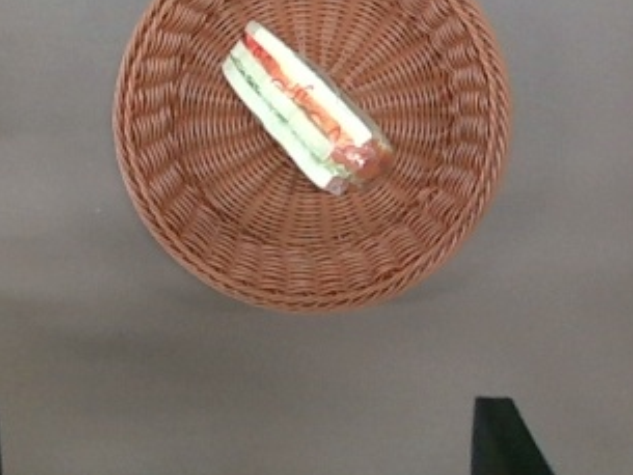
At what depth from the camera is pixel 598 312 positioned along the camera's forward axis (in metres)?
0.668

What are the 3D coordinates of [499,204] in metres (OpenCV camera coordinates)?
(0.145, -0.027, 0.641)

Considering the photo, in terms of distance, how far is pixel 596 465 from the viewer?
0.720 meters

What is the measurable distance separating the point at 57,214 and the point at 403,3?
0.313m

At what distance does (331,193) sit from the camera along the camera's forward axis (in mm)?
616

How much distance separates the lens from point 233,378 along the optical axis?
669 mm

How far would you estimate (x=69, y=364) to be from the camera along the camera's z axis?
66.3 cm

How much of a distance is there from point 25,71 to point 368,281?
304mm

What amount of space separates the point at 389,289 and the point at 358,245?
0.047m

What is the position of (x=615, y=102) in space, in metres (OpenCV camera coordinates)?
(0.233, -0.106, 0.624)

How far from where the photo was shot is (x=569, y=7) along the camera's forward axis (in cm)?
60.4

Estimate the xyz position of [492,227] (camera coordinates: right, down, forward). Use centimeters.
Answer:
(14.0, -0.9, 64.7)

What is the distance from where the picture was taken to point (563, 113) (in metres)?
0.625

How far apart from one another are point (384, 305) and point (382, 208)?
87 millimetres

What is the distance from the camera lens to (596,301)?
666 millimetres

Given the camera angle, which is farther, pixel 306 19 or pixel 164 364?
pixel 164 364

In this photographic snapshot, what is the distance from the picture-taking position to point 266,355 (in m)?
0.665

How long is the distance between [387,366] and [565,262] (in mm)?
167

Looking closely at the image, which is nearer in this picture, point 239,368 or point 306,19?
point 306,19

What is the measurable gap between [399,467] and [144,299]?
0.254 m

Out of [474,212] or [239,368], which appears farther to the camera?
[239,368]
